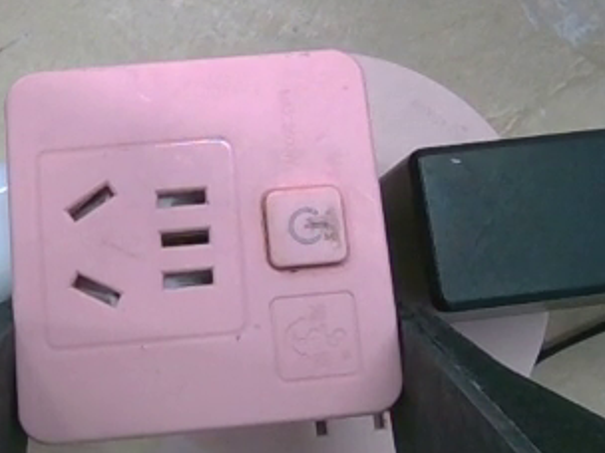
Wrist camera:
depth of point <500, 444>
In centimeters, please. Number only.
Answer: 9.3
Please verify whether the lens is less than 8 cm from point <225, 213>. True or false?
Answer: False
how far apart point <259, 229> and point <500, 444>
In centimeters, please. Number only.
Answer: 5.5
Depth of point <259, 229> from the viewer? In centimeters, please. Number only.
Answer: 13.5
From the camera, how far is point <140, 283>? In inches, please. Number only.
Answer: 5.2
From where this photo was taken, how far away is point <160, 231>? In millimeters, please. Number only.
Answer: 133
